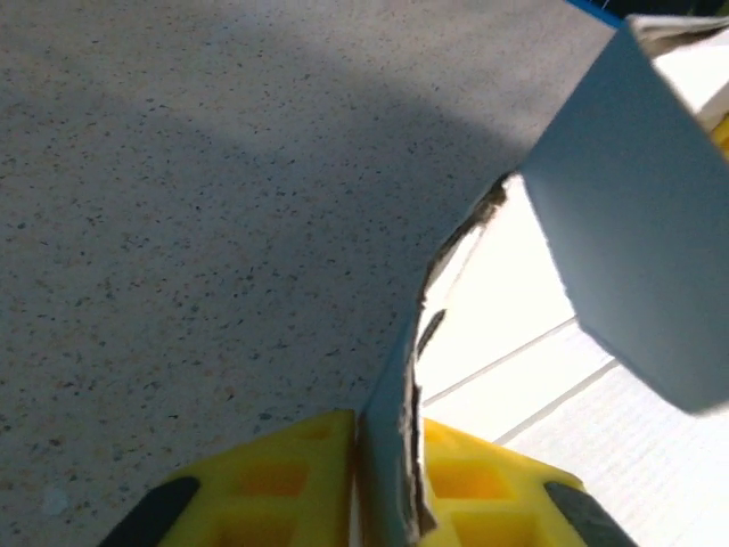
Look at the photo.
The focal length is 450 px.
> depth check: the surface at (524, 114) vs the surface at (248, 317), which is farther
the surface at (524, 114)
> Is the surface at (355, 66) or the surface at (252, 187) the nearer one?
the surface at (252, 187)
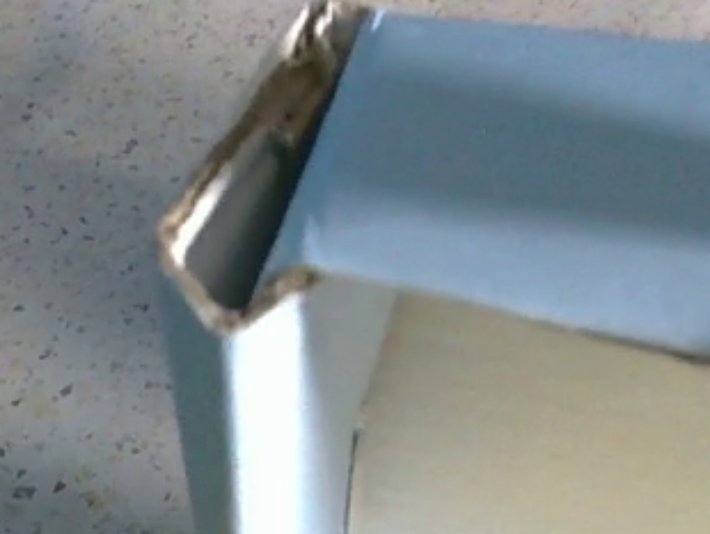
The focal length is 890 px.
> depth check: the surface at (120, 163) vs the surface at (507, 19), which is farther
the surface at (507, 19)
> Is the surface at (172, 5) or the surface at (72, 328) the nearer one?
the surface at (72, 328)
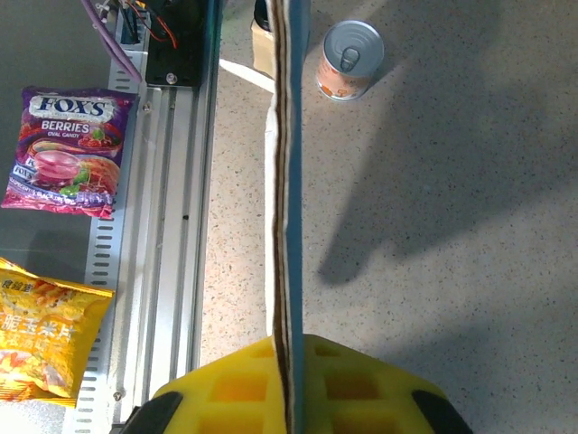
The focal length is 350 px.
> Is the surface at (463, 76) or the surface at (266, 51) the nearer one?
the surface at (266, 51)
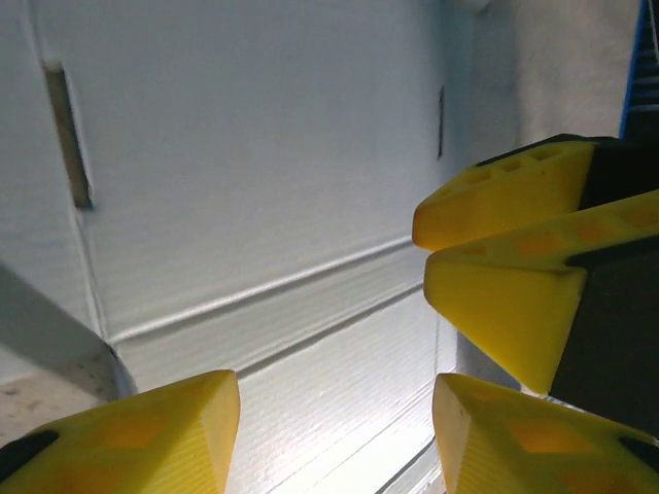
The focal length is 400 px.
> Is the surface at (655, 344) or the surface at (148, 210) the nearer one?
the surface at (655, 344)
